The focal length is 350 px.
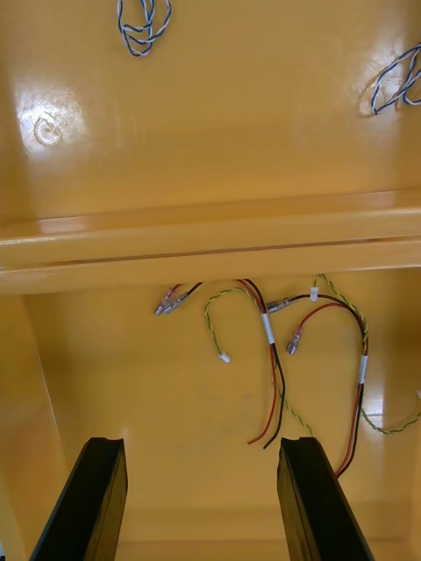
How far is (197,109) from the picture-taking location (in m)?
0.217

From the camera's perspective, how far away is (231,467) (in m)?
0.294

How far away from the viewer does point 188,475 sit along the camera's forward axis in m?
0.298

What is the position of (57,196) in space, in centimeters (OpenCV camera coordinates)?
(-10.0, -5.7, 23.6)

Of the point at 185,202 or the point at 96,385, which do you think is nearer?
the point at 185,202

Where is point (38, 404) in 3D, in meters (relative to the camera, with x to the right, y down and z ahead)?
(-0.130, 0.098, 0.270)

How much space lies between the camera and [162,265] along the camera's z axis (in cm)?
18.2

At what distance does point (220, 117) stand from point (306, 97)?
0.178 feet

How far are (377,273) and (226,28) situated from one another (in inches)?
7.27

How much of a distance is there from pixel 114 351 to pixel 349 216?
191 millimetres

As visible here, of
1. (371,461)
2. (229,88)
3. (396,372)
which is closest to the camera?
(229,88)

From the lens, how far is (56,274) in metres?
0.184

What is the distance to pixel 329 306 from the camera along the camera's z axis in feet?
0.819

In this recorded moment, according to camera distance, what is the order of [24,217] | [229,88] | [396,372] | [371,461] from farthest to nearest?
[371,461] → [396,372] → [24,217] → [229,88]

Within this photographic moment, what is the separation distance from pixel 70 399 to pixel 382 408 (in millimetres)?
251

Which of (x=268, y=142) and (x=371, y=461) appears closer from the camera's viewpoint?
(x=268, y=142)

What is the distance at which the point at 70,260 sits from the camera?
18.2cm

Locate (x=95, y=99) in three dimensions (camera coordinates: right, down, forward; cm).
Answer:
(-6.8, -11.5, 21.7)

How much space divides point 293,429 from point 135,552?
0.197 metres

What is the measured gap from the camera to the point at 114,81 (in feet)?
0.702

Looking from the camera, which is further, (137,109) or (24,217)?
(24,217)

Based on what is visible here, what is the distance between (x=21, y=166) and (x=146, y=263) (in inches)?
4.93

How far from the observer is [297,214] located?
0.177 m
